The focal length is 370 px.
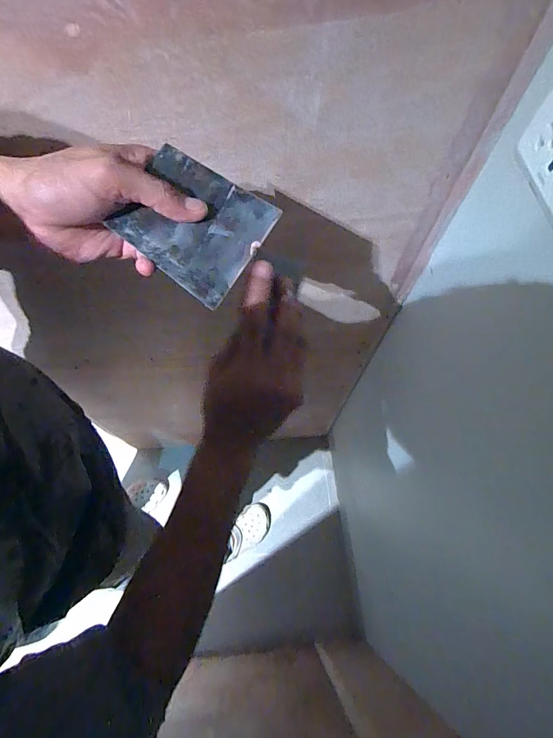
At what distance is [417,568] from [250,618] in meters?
0.527

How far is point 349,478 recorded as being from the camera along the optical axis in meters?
1.325

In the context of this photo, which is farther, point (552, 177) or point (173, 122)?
point (173, 122)

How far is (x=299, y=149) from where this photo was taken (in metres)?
0.373

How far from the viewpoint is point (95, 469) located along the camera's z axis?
510 mm

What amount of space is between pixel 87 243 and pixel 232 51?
0.632 feet

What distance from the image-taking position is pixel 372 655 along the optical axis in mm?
869

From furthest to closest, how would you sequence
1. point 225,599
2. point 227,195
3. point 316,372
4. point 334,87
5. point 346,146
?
point 225,599 → point 316,372 → point 346,146 → point 334,87 → point 227,195

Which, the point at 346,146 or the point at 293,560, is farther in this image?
the point at 293,560

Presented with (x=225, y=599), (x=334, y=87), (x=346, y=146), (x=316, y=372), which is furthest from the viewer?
(x=225, y=599)

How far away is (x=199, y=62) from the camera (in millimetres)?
301

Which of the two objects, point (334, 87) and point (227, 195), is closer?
point (227, 195)

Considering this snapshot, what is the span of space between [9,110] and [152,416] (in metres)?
0.832

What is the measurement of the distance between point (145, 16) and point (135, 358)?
559 mm

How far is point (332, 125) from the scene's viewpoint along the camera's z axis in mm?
354

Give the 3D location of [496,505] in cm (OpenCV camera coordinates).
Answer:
(62.9, 39.2, 105.9)

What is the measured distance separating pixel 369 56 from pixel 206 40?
13.2cm

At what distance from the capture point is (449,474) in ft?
3.916

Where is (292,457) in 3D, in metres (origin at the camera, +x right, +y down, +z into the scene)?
(0.057, 0.323, 1.351)

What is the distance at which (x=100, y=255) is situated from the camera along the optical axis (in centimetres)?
28.9

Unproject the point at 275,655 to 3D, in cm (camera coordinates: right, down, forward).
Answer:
(-0.2, 79.0, 102.1)

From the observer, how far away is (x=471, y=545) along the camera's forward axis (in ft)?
3.287

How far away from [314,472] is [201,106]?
1204 mm
